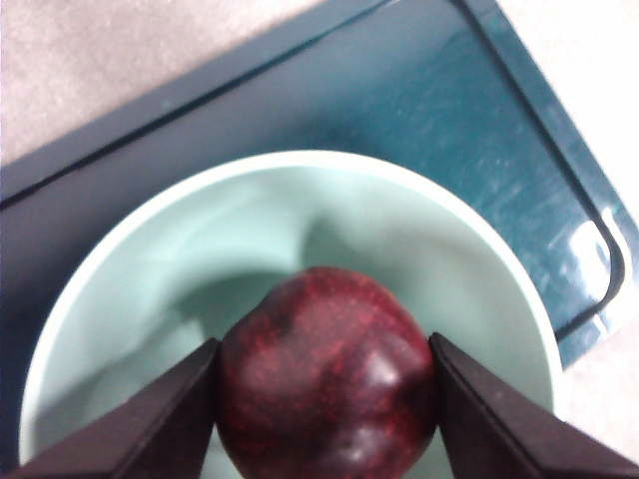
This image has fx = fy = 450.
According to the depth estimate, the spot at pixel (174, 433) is 8.8 cm from the camera.
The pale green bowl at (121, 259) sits 10.6 cm from the camera.
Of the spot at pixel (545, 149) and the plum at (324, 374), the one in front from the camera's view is the plum at (324, 374).
